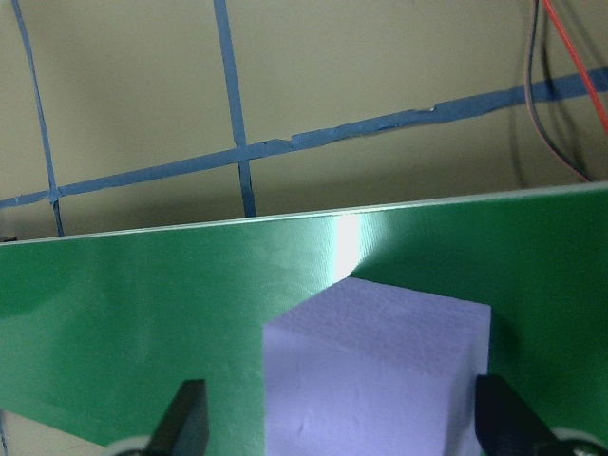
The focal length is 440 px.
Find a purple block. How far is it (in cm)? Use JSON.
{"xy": [380, 371], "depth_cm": 12.6}
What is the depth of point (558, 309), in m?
0.145
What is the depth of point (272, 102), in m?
0.276
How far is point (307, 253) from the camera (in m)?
0.196
